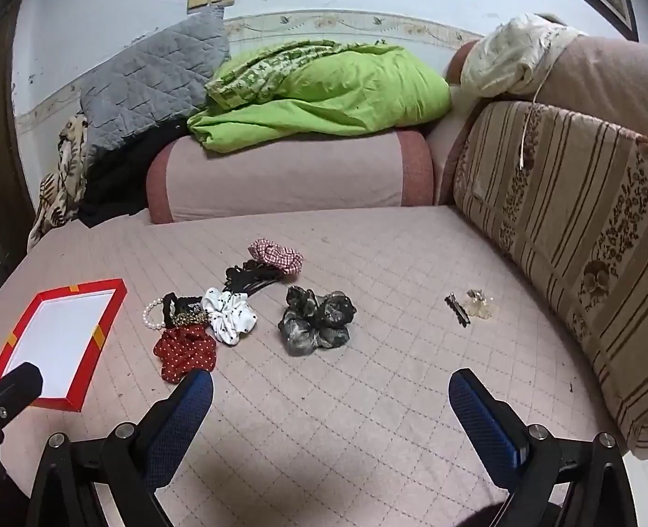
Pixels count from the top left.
what's the real distance the point at [504, 277] to the point at [379, 286]
A) 13 cm
B) 25 cm

B

Tell me the distance from the viewpoint to the point at [504, 277].
A) 45 cm
B) 184 cm
C) 374 cm
D) 91 cm

A

does the point at [135, 166] exceed 150 cm in distance from the camera
A) No
B) Yes

A

How much is the distance from the point at [363, 397] to the point at [352, 337]?
A) 17 cm
B) 9 cm

B

Estimate the camera's range to the point at [352, 337].
A) 35 cm
B) 167 cm
C) 76 cm
D) 366 cm

A

does the camera sit more than 20 cm from the point at [379, 286]
A) No
B) Yes

B

How far back from the lens is the point at [494, 124]?
A) 22 cm
B) 10 cm
C) 5 cm
D) 48 cm

D

Range to the point at [363, 397]?
A) 14 cm
B) 28 cm
C) 19 cm
D) 10 cm

B

